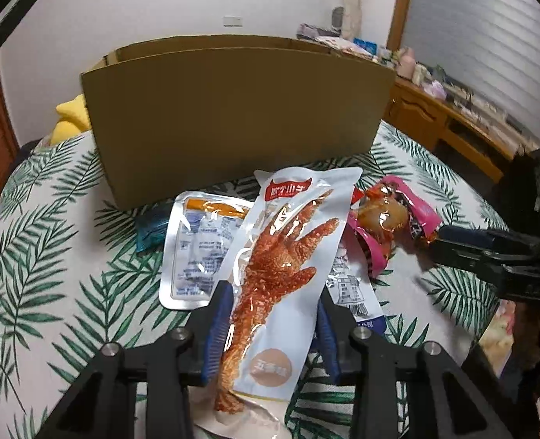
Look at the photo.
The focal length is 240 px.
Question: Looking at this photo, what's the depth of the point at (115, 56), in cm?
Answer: About 21.7 centimeters

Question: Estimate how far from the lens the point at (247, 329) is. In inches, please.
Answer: About 4.0 inches

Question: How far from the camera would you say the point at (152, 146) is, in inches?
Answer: About 6.2 inches

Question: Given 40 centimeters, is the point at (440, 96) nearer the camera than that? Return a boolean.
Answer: False

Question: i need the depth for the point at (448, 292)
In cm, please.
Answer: About 15.9 centimeters

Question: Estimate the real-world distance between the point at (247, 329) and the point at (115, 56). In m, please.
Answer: About 0.355 meters

